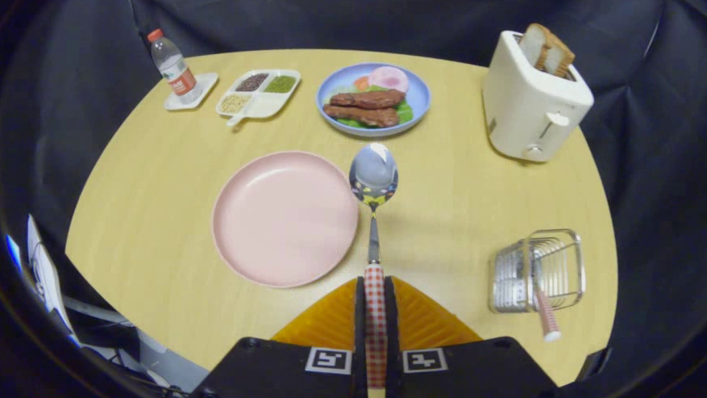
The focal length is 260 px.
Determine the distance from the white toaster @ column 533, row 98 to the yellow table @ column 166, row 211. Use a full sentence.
distance from the white toaster @ column 533, row 98 to the yellow table @ column 166, row 211 is roughly 62.1 centimetres
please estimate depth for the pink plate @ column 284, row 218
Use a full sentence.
The depth of the pink plate @ column 284, row 218 is 36.0 centimetres.
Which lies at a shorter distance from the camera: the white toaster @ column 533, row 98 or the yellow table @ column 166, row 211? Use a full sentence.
Of the white toaster @ column 533, row 98 and the yellow table @ column 166, row 211, the lower depth value goes to the white toaster.
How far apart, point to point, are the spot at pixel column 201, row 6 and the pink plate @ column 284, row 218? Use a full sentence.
The distance separating the spot at pixel column 201, row 6 and the pink plate @ column 284, row 218 is roughly 84.7 centimetres.
